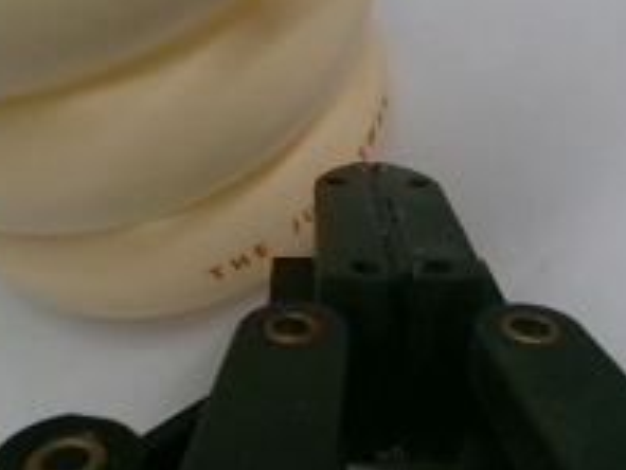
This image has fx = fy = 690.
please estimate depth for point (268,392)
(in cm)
6.2 cm from the camera.
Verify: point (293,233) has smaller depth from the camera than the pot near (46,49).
No
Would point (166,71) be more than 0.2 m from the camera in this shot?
No
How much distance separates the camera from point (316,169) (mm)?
127 mm or so.
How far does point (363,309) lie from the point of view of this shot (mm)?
About 79 mm.
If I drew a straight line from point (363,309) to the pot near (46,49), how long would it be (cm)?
Somewhere around 4.9 cm.
